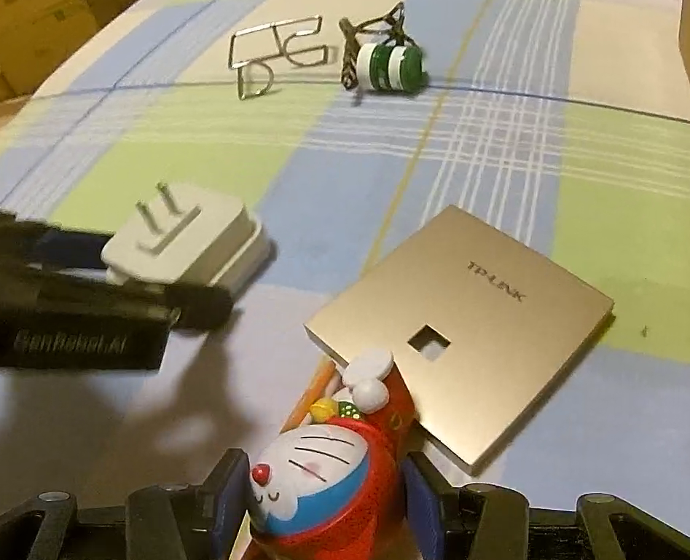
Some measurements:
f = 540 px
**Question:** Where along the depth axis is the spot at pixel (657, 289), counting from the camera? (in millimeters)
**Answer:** It's 203 mm away.

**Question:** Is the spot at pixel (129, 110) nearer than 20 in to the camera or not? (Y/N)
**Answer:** Y

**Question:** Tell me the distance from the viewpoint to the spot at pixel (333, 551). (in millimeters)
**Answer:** Roughly 112 mm.

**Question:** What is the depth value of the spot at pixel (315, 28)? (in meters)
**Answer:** 0.418 m.

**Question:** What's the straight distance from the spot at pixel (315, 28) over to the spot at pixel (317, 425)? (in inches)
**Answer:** Close to 14.8 in.

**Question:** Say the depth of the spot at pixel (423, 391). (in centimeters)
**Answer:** 18.6 cm, roughly.

